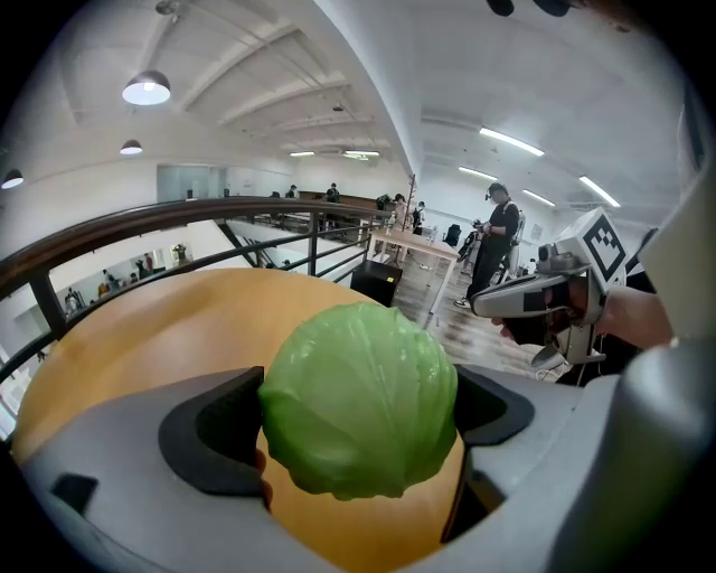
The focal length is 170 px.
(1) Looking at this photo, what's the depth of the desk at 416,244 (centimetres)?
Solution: 173.5
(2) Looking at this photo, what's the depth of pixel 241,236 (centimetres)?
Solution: 514.3
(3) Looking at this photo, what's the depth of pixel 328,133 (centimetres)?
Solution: 465.3
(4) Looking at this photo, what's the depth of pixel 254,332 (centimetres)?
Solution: 30.6
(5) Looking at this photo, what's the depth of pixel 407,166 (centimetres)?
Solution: 336.4
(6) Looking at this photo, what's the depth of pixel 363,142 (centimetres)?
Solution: 500.5
